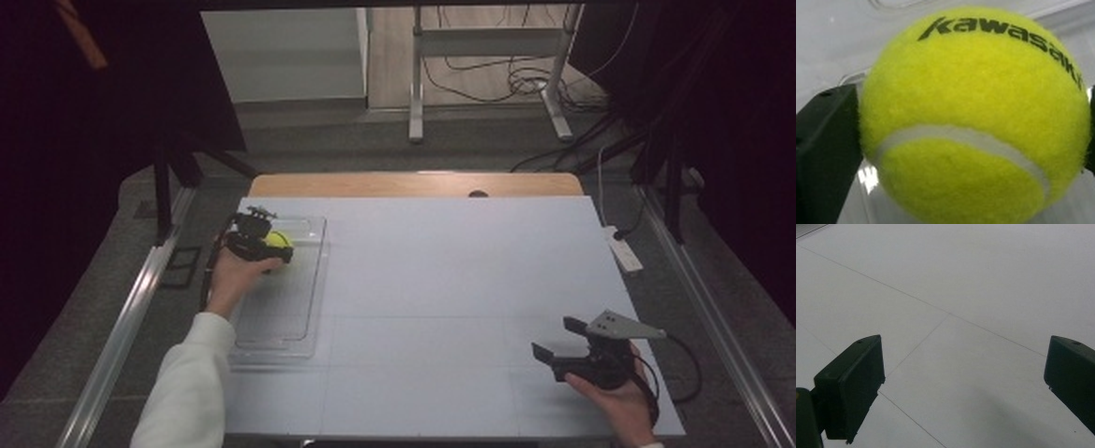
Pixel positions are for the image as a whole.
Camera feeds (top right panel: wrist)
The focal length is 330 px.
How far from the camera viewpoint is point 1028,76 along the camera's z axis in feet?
0.282

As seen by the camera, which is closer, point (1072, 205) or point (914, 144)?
point (914, 144)

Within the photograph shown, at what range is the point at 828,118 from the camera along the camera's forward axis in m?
0.086

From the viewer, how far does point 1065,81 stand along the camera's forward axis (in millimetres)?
92

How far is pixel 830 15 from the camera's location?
6.45 inches

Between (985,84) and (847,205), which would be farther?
(847,205)

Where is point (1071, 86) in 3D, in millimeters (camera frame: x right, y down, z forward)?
(35, -7, 93)

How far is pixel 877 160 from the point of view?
0.315 ft

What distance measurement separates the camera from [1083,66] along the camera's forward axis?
0.140m

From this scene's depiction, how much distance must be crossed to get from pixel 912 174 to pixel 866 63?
8.1cm

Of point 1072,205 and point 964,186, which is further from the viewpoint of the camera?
point 1072,205

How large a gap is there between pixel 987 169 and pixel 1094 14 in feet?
0.328

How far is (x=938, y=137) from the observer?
0.084 metres

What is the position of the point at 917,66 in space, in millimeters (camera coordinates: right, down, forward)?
(-7, -12, 88)

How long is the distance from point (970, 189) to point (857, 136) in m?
0.040

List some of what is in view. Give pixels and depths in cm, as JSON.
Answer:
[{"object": "yellow felt tennis ball", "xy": [975, 119], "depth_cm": 8.1}]

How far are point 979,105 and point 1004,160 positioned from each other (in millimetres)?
15

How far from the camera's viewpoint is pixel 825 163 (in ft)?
0.269
